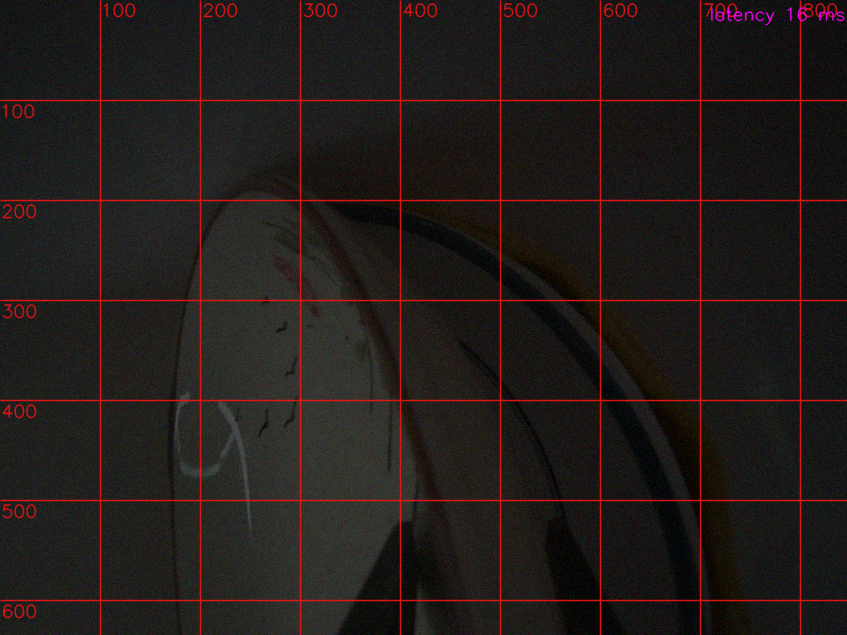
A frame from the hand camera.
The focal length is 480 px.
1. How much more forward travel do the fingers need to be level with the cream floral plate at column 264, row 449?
Close to 5.0 cm.
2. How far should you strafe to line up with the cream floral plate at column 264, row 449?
It's 6.8 cm left.
